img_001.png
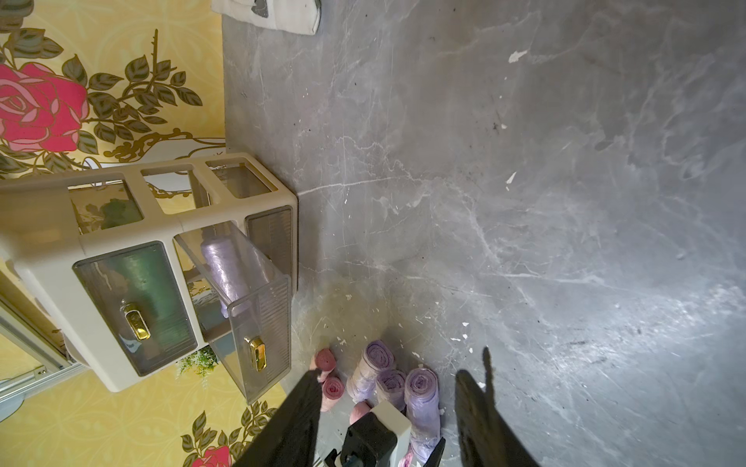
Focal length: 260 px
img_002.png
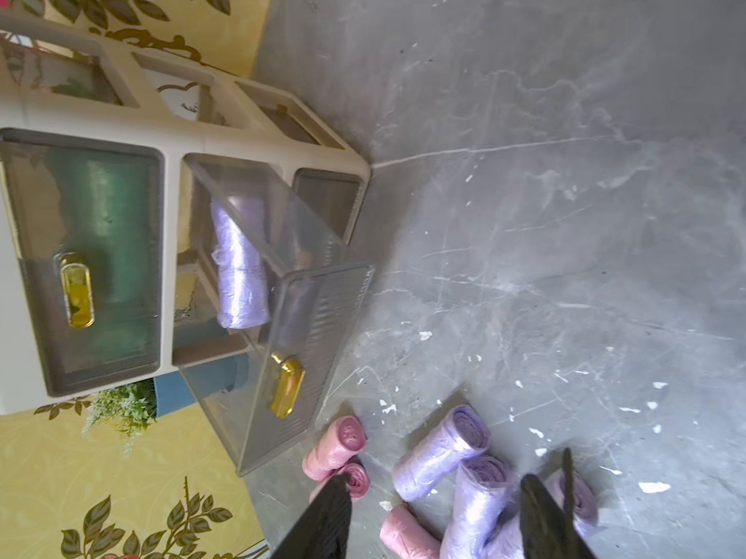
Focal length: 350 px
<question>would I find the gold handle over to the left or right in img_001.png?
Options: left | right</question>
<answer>left</answer>
